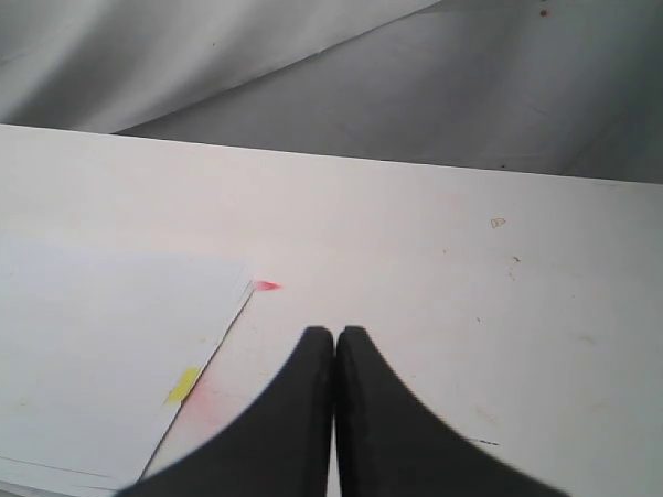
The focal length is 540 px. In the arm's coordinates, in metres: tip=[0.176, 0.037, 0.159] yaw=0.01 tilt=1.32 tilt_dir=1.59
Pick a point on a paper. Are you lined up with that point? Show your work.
Paper: pixel (86, 343)
Going straight down, the gripper lands: below the image
Error right in the image ≈ -0.171 m
Error up in the image ≈ 0.204 m
Image right, in the arm's axes = (cos(yaw), sin(yaw)) = (cos(0.01), sin(0.01)) = (1.000, 0.010)
Image up, in the arm's axes = (-sin(yaw), cos(yaw)) = (-0.010, 1.000)
Move = error right × image right + error up × image up = -0.171 × (1.000, 0.010) + 0.204 × (-0.010, 1.000) = (-0.173, 0.202) m
Target = tip + move = (0.176, 0.037) + (-0.173, 0.202) = (0.003, 0.239) m
Distance to move = √((-0.173)² + 0.202²) = 0.266 m
Lined up (within 0.02 m)? 0.266 ≥ 0.02, so no
